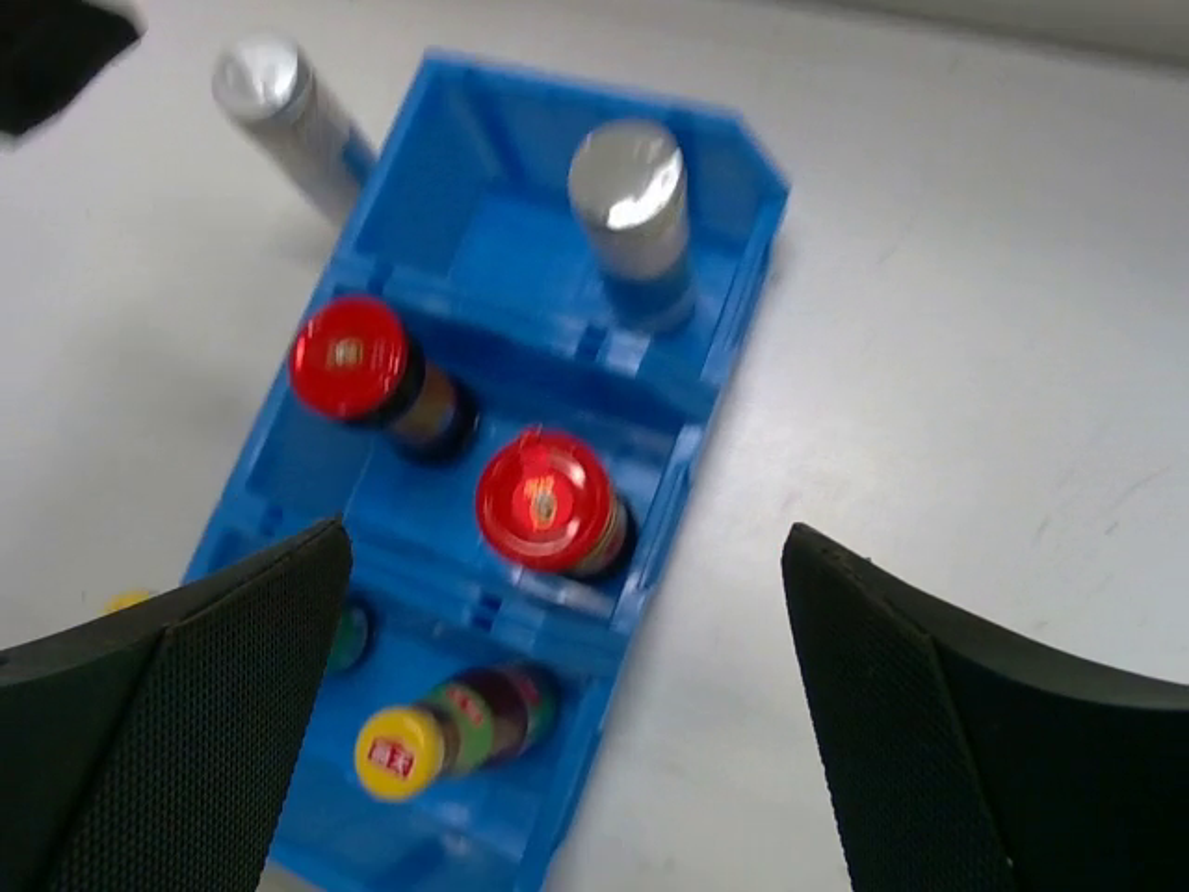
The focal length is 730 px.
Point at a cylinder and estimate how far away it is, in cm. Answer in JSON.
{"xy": [266, 84], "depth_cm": 42.3}
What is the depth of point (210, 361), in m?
0.56
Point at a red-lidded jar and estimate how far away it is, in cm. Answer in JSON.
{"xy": [361, 370], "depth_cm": 38.0}
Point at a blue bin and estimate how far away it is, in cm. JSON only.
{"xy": [459, 233], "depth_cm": 53.7}
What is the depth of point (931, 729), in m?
0.09
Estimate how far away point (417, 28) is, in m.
0.60
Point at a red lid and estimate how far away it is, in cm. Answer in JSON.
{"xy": [547, 497], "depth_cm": 34.6}
